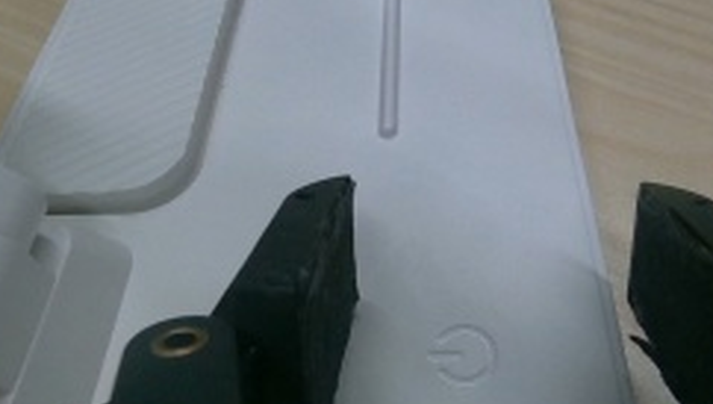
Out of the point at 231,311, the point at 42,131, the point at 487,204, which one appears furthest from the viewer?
the point at 42,131

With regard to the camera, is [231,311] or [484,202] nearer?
[231,311]

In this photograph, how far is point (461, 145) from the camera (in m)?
0.13

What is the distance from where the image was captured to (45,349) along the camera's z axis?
0.10 metres

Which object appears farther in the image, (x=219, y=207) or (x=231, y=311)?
(x=219, y=207)

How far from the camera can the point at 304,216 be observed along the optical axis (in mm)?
85

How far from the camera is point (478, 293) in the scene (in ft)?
0.37

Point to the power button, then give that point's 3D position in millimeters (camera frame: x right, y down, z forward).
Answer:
[466, 355], at (19, 26, 106)

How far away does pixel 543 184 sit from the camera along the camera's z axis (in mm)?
123

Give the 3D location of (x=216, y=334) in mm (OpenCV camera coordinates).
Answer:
(-14, 13, 66)

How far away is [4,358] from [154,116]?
64 millimetres

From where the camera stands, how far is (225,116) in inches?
5.68

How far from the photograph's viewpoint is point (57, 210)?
0.445ft

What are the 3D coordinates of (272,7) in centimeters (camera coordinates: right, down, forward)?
(-2.0, -4.9, 16.3)

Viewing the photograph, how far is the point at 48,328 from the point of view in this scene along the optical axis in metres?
0.11

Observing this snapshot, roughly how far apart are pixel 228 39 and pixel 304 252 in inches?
3.83

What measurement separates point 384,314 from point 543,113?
0.192 feet
